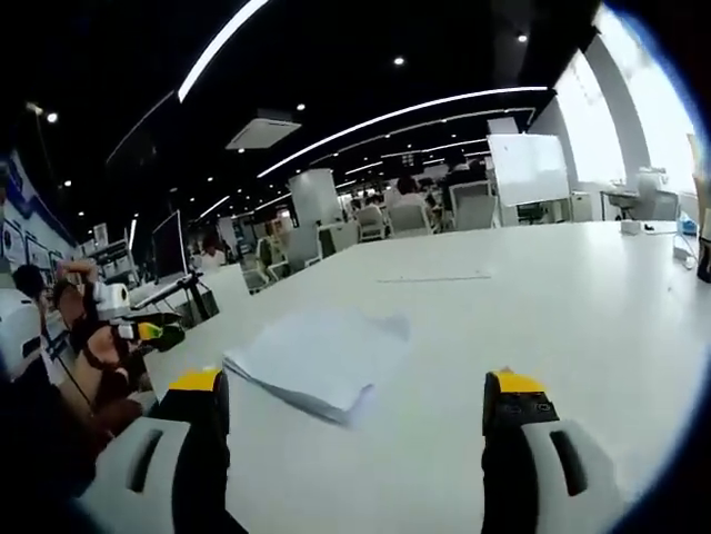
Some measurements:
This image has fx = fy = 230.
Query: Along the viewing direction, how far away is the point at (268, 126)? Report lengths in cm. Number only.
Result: 271.4
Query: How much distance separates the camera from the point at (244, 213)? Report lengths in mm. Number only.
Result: 5233
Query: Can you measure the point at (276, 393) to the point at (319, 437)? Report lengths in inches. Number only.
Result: 4.1
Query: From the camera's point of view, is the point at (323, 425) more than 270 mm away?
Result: No
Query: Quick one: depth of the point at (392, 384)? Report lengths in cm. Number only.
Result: 25.2
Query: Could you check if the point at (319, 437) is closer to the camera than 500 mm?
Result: Yes
